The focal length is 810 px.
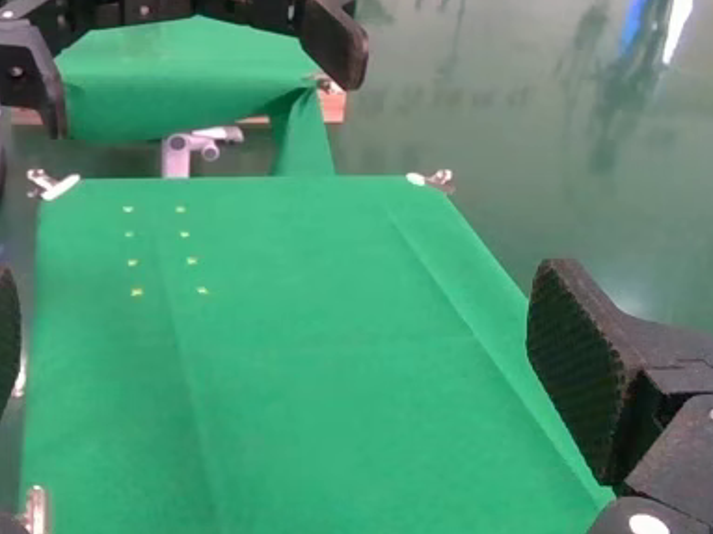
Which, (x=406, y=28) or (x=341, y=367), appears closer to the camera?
(x=341, y=367)

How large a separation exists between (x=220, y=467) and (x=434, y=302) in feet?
1.096

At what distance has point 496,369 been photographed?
84.2 cm

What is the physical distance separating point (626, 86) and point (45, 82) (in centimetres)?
299.1

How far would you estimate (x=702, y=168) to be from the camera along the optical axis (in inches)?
98.96

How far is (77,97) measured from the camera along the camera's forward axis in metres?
1.395

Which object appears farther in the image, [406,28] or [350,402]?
[406,28]

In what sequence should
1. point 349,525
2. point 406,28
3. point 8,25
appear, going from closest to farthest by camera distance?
point 8,25
point 349,525
point 406,28

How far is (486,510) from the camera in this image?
0.696 m

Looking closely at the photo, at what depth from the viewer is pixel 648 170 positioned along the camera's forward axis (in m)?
2.467

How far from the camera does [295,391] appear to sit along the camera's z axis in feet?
2.569

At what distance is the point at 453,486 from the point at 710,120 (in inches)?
95.60

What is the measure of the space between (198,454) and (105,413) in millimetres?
99

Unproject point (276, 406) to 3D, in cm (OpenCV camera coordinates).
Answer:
(-7.7, 13.1, 76.4)

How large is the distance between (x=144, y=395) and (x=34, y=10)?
544 millimetres

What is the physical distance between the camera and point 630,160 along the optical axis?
2516 millimetres

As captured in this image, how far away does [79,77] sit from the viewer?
1.388 metres

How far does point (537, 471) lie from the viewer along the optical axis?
73.7 centimetres

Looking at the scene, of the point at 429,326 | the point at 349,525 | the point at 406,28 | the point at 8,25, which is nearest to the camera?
the point at 8,25

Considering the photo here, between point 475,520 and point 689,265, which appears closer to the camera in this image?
point 475,520

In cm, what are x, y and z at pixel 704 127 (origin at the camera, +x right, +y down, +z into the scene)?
(107.8, -44.4, 274.4)

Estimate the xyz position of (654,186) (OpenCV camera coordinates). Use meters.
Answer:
(0.804, -0.223, 2.385)

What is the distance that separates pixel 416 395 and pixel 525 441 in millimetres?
105
